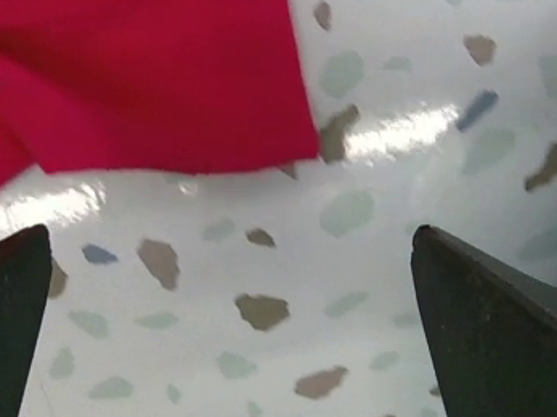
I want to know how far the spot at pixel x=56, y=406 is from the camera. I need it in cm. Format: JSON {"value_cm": 23.5}
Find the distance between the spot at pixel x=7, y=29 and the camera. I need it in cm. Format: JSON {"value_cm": 18.0}
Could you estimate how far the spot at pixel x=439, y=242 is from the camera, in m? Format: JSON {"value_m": 0.135}
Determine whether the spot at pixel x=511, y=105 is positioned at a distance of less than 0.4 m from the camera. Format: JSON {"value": true}
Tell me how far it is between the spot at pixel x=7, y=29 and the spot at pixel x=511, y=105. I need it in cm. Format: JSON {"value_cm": 16.0}
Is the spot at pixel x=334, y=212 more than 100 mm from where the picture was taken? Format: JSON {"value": true}
